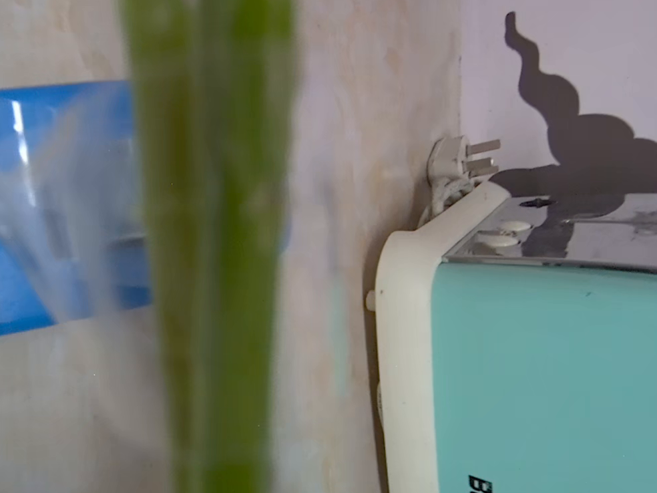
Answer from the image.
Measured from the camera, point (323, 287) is 0.25 m away.
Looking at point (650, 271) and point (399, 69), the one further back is point (399, 69).
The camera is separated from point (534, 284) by 0.24 m.
